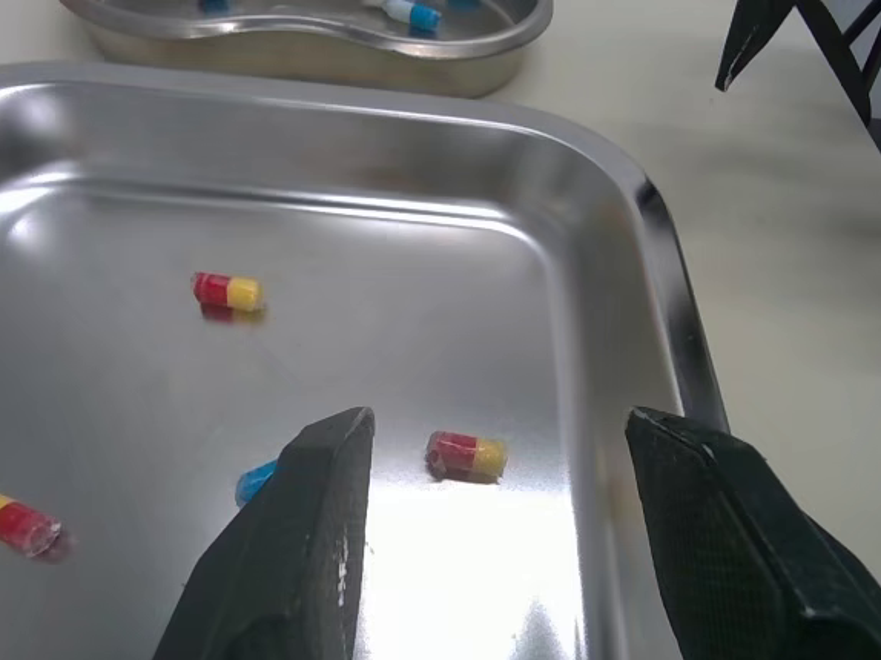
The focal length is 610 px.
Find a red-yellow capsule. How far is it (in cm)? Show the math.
Location: (467, 456)
Edge pixels: (427, 454), (505, 461)
Apparent size = sqrt((505 - 427)**2 + (461 - 454)**2) = 78 px
Real size ~ 1.8 cm
Distance = focal length * real size / apparent size = 610 * 1.8 / 78 = 14.1 cm
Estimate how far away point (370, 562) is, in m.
0.127
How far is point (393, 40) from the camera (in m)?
0.198
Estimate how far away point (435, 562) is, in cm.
12.8
